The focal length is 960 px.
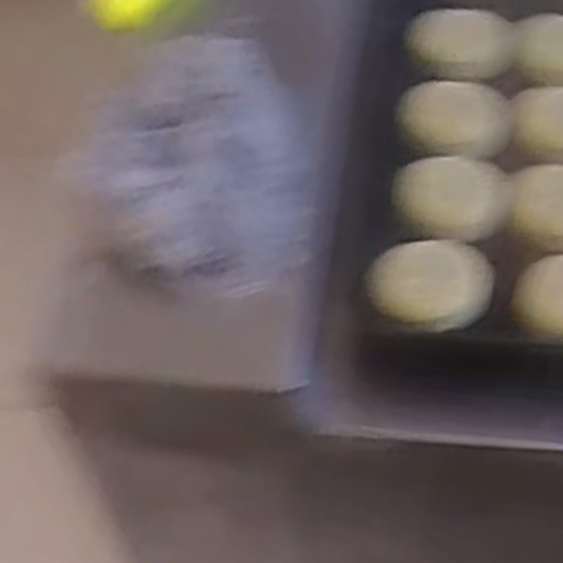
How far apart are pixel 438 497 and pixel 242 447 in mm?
158

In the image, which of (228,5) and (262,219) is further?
(228,5)

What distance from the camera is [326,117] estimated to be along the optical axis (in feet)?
2.512

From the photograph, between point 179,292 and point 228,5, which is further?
point 228,5

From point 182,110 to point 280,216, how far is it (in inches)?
3.83

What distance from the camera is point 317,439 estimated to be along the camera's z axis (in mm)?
664

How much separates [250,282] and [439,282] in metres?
0.132

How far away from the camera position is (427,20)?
0.888m

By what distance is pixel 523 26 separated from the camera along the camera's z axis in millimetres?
887

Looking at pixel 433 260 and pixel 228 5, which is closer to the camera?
pixel 433 260

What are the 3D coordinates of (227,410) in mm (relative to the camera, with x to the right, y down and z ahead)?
(-35, 86, 636)

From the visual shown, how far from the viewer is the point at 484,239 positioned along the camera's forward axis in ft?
2.323

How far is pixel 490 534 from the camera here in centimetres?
75.8

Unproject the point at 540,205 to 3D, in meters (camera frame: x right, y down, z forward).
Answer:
(0.198, -0.057, 0.728)

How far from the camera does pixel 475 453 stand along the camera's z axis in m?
0.653

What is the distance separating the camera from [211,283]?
2.193ft

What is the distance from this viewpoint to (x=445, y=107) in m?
0.807

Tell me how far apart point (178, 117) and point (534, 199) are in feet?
0.886

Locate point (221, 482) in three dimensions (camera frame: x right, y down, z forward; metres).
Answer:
(-0.047, 0.158, 0.747)

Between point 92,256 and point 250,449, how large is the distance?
0.171 m

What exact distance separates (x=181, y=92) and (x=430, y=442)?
296 mm
